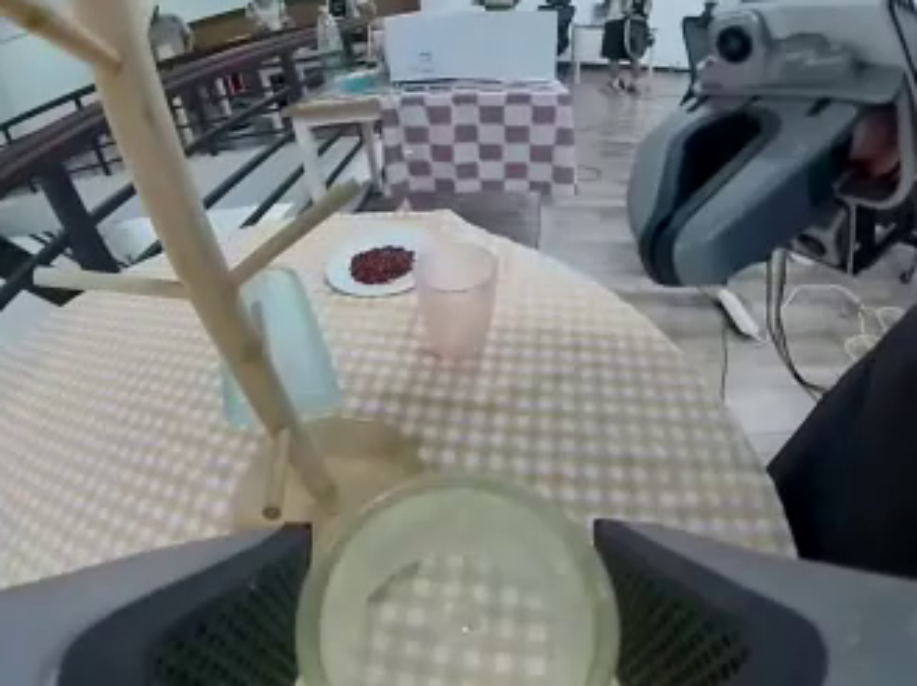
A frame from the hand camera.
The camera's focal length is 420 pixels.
Hey, how wide's the cup at (458, 330)? Measure in cm.

6.6 cm.

Tell me the actual length of the cup at (458, 330). Measure in cm.

11.4 cm.

Tell me the distance between the camera and the cup at (458, 330). Measure in cm.

38.6 cm.

